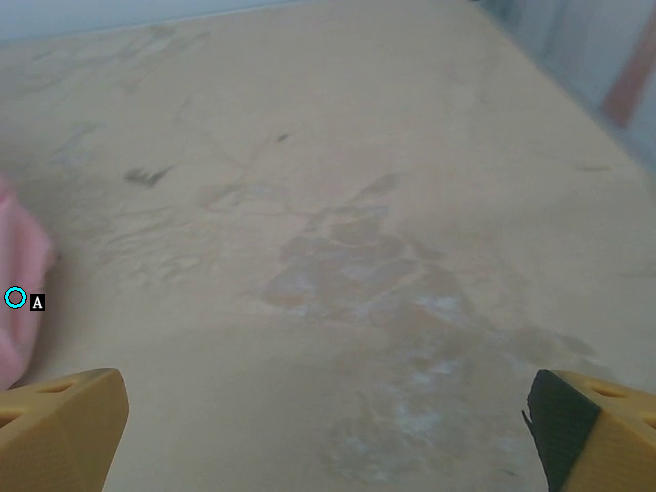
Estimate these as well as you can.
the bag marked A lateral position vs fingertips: Left 0.15 m.
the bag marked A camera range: 0.19 m.
